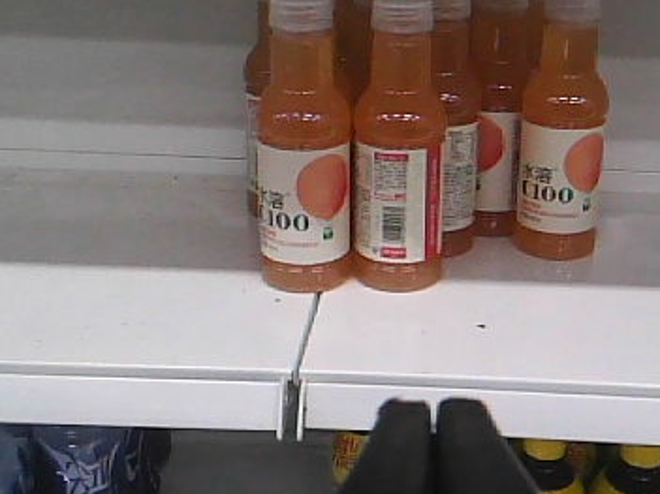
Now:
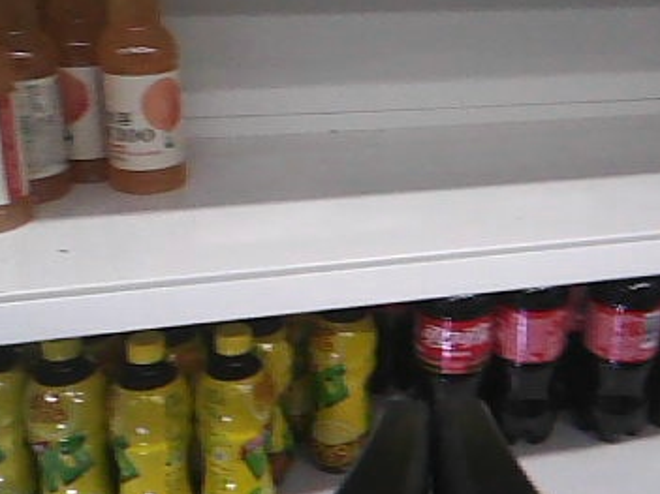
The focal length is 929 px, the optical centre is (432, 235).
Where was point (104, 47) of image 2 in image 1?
[531, 94]
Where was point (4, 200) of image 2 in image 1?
[421, 256]
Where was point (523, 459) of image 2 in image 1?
out of view
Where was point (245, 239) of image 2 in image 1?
out of view
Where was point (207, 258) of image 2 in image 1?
[642, 355]
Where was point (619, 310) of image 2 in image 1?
out of view
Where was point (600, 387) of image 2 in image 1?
out of view
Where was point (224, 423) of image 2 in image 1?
out of view
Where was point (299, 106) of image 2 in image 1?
out of view
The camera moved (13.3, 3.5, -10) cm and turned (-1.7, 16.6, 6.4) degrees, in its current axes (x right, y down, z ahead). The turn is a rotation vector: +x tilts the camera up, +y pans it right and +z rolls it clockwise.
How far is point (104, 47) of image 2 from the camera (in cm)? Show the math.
In image 1: (531, 94)
Lens distortion: small
Corrected for the turn = (531, 94) rotated by (1.7, -16.6, -6.4) degrees = (241, 68)
Parallax in x = 241 - 104 = 137 px
Pixels from centre = 241 - 432 = -191 px
Depth = (focal length * move right - pixels from centre * move ahead) / parallax = (929 * 13.3 - (-191) * (-10)) / 137 = (12355.7 - 1910) / 137 = 10445.7 / 137 = 76.2 cm
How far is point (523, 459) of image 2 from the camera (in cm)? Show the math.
In image 1: out of view, so can't triangulate
Estimated depth ~ 95.9 cm
